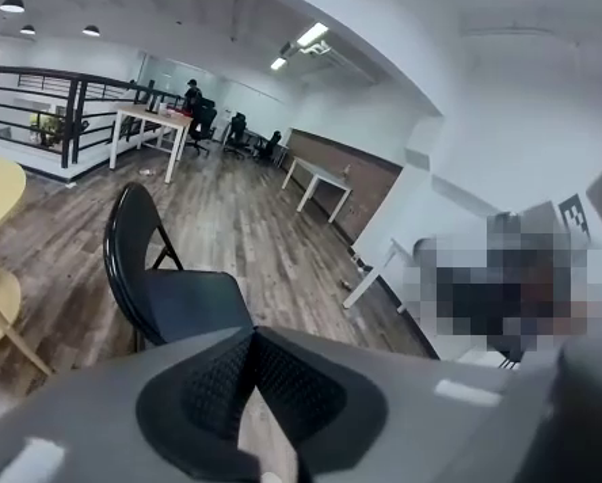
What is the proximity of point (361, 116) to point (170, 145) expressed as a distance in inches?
149.50

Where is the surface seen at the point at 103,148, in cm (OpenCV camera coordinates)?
(-245.8, -120.0, 167.5)

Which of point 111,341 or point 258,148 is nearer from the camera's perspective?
point 111,341

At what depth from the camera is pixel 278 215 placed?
2.95 metres

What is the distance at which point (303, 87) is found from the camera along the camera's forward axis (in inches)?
213.73

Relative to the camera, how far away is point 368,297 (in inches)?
88.48

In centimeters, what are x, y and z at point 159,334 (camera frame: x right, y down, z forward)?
(-28.0, 19.9, 33.4)

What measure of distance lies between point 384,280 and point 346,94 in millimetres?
4089

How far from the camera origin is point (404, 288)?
2.42 metres

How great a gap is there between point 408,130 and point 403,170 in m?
0.73

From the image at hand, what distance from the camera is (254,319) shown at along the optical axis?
1231mm

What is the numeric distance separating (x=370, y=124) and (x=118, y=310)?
4250 mm

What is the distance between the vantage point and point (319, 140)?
4800mm

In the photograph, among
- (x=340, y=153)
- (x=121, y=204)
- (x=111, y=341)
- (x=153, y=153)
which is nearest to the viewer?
(x=121, y=204)

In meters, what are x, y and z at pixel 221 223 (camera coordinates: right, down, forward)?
(-0.803, -0.186, 1.957)

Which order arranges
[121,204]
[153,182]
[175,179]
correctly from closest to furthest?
1. [121,204]
2. [153,182]
3. [175,179]

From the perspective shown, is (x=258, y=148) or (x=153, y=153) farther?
(x=258, y=148)

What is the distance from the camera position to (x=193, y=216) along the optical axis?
177.9 cm

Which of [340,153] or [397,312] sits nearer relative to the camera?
[397,312]

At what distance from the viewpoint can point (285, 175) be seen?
5.80m

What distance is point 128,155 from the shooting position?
2090 mm

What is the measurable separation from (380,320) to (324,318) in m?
0.74

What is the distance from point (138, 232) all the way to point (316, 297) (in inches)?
61.58
